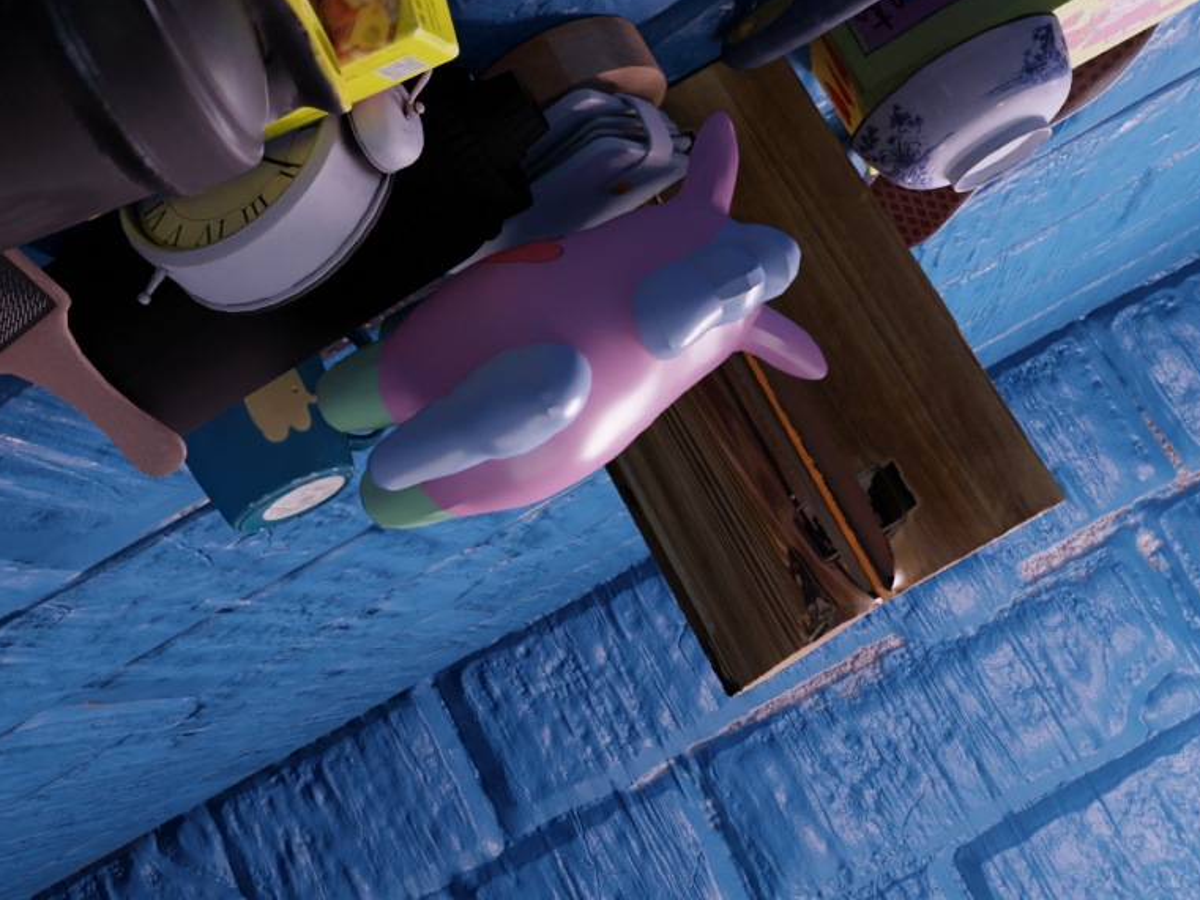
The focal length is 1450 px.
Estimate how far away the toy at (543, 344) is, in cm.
55.9
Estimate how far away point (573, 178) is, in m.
0.637
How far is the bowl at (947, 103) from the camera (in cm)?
69.5
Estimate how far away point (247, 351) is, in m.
0.519
